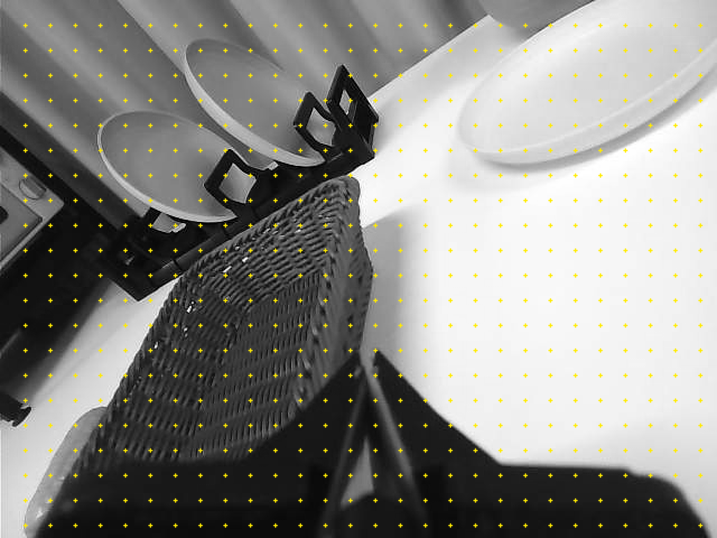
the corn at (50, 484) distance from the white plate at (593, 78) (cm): 50
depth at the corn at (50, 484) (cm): 36
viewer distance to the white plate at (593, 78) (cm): 40
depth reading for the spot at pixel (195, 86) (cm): 52
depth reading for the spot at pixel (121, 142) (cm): 63
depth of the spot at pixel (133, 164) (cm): 62
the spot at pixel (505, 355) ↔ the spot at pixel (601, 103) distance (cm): 22
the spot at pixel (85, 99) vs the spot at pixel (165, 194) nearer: spot at pixel (165, 194)
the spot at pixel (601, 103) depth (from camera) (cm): 37
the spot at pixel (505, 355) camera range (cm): 26
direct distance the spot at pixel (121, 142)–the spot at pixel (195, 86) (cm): 17
